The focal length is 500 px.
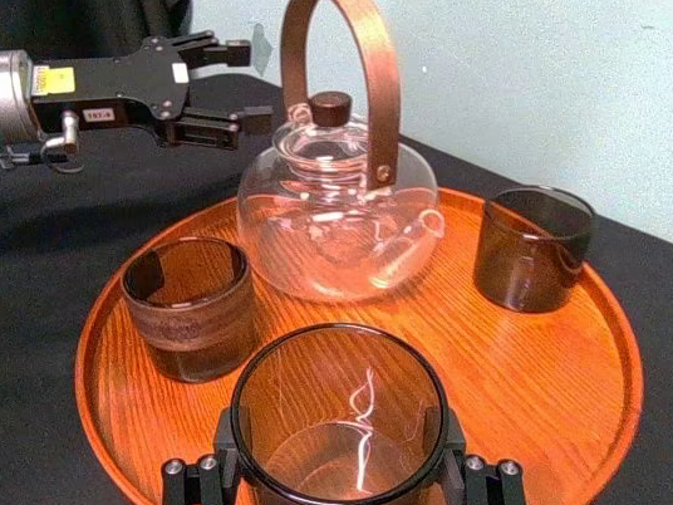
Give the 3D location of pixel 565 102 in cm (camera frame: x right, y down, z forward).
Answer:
(19.6, -12.9, 43.5)

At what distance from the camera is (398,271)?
0.31 m

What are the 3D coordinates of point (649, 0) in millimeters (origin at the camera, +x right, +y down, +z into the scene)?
(220, -177, 361)

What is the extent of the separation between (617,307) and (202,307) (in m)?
0.24

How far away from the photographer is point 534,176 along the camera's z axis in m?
0.48

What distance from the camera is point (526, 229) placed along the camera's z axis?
1.121 feet

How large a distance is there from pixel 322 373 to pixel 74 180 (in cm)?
44.4

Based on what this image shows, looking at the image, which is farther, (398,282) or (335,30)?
(335,30)

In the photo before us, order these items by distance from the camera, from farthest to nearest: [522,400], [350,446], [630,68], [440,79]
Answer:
[440,79] → [630,68] → [522,400] → [350,446]

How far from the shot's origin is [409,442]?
0.18 metres

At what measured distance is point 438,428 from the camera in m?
0.16

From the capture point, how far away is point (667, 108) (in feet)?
1.23

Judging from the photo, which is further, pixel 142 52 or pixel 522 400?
pixel 142 52

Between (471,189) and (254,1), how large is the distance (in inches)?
19.54

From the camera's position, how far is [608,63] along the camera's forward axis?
39.7 cm

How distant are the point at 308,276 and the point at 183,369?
95 mm

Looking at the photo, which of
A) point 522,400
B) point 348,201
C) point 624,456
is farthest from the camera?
point 348,201

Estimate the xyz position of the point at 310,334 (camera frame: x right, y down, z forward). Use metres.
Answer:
(-0.010, 0.031, 0.185)

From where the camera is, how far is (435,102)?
0.55m

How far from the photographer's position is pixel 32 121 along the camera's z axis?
1.005 feet

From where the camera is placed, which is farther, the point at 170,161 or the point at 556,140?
the point at 170,161

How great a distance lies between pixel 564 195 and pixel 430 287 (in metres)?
0.11

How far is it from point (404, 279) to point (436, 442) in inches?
6.51
